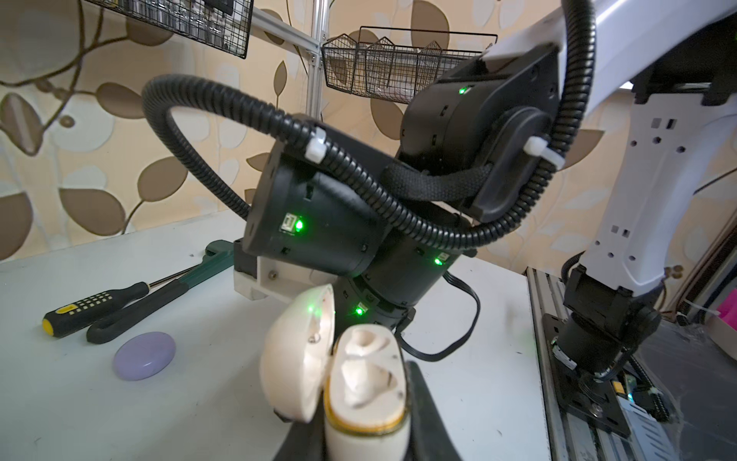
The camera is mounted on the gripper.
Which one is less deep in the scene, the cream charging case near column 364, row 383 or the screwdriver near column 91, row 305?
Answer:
cream charging case
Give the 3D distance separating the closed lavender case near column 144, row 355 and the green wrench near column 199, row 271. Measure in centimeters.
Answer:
15.0
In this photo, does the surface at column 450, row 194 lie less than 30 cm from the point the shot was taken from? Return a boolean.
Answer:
True
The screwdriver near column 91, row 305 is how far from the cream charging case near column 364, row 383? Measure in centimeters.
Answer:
39.3
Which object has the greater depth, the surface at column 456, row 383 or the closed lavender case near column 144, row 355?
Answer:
surface at column 456, row 383
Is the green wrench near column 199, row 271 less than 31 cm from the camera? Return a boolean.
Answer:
False
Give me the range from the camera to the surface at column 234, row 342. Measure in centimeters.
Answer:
31.6
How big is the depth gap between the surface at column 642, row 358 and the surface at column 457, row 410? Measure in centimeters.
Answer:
12.7
